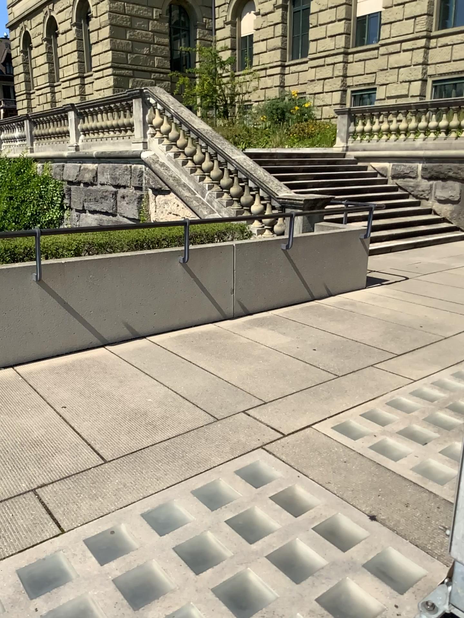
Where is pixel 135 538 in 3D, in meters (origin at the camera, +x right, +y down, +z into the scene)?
(-0.40, 1.00, 2.15)

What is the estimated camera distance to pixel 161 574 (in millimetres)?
1954

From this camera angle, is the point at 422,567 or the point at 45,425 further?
the point at 45,425

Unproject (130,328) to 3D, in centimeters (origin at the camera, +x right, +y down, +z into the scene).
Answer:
(-90, 23, 457)

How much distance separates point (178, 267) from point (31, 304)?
55.1 inches

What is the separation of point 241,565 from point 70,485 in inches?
38.2

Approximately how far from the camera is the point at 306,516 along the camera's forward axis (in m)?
2.28

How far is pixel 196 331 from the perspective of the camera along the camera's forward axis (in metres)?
4.84

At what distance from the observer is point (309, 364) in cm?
405

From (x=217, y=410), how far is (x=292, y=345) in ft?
4.44

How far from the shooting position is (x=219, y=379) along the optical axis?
149 inches

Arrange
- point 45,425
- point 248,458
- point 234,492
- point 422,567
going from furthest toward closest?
point 45,425 > point 248,458 > point 234,492 > point 422,567

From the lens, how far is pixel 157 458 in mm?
2736

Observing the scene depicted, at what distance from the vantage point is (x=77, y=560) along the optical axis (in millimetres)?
2029

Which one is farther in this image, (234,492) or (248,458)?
(248,458)

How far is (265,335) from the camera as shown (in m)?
4.71

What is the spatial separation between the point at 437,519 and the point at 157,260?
3.17 metres

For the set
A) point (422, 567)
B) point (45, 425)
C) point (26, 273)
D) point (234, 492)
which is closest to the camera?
point (422, 567)

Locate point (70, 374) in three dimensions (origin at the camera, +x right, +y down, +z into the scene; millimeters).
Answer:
(-1200, 538, 3807)

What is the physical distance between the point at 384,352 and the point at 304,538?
7.75ft

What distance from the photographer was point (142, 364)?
13.2 feet

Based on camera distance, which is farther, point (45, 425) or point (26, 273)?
point (26, 273)

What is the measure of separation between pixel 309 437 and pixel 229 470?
59 cm
